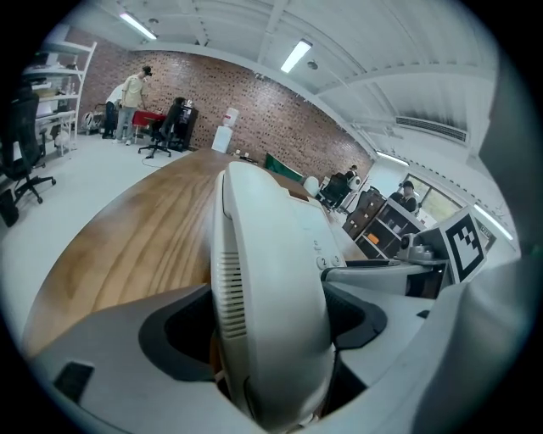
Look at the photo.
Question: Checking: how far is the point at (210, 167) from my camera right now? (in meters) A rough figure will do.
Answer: 0.4

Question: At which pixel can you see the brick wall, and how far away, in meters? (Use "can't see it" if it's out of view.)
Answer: (279, 118), 2.7 metres

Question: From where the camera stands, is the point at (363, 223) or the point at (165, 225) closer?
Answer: point at (165, 225)

